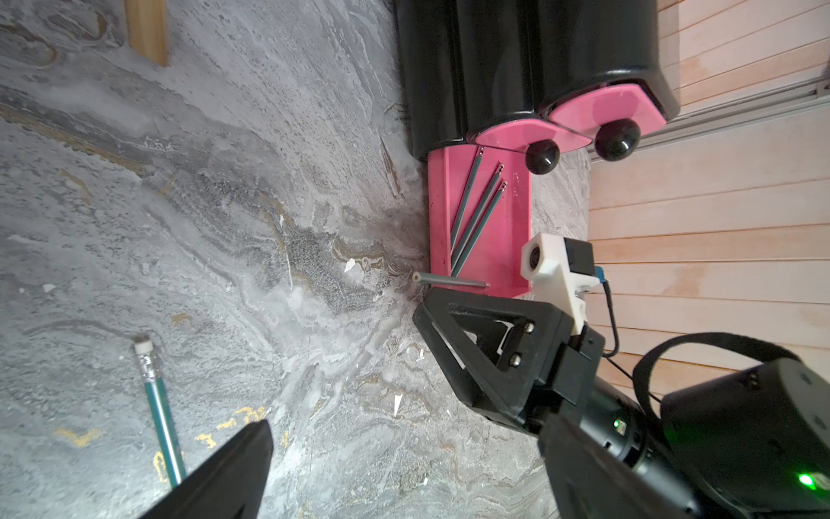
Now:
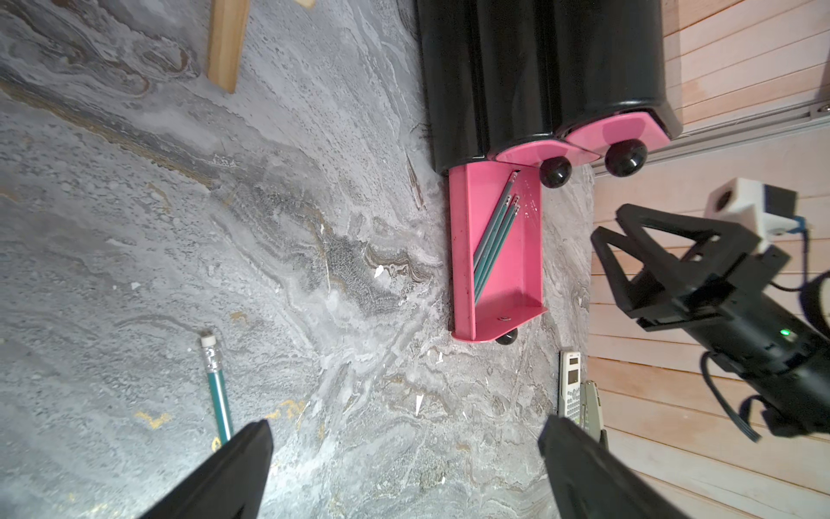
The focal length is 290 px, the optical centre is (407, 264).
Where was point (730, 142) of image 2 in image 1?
[732, 123]
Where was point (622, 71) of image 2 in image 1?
[610, 36]
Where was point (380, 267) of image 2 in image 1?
[351, 261]
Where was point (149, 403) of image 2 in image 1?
[73, 418]
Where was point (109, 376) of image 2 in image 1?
[19, 391]
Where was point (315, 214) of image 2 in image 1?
[273, 204]
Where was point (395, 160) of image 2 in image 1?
[367, 144]
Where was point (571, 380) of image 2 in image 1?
hidden
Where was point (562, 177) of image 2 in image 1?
[549, 162]
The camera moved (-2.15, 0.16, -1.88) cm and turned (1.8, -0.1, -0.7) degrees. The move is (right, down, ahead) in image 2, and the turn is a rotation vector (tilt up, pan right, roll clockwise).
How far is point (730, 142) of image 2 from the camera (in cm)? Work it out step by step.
In image 1: (732, 123)
Lens distortion: small, but non-square pixels can throw off triangulation
Depth by eye ≈ 57.8 cm
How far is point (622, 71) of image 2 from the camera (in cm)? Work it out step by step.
In image 1: (610, 36)
Lens distortion: small, but non-square pixels can throw off triangulation
Depth by eye ≈ 18.5 cm
